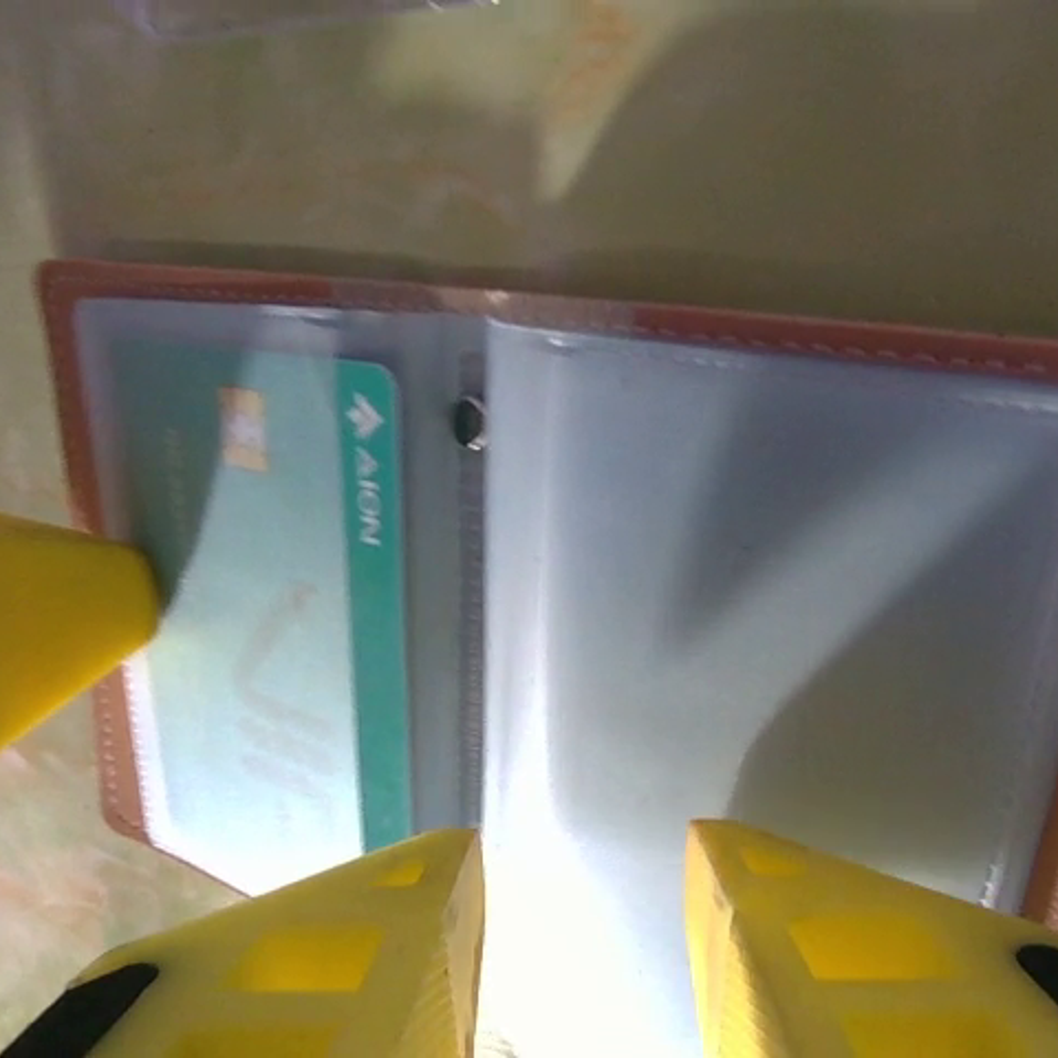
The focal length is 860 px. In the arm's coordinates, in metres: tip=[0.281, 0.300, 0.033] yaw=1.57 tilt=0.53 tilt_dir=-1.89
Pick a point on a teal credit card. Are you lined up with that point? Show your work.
Teal credit card: pixel (256, 452)
Going straight down, the gripper lands at: (632, 808)
Error right in the picture ≈ -0.051 m
Error up in the picture ≈ 0.040 m
Picture right, in the arm's axes = (cos(yaw), sin(yaw)) = (cos(1.57), sin(1.57)) = (0.001, 1.000)
Picture up, in the arm's axes = (-sin(yaw), cos(yaw)) = (-1.000, 0.001)
Move = error right × picture right + error up × picture up = -0.051 × (0.001, 1.000) + 0.040 × (-1.000, 0.001) = (-0.040, -0.051) m
New position = tip + move = (0.281, 0.300) + (-0.040, -0.051) = (0.241, 0.249) m
Length of the move = √((-0.040)² + (-0.051)²) = 0.065 m
Lined up (within 0.02 m)? 0.065 ≥ 0.02, so no
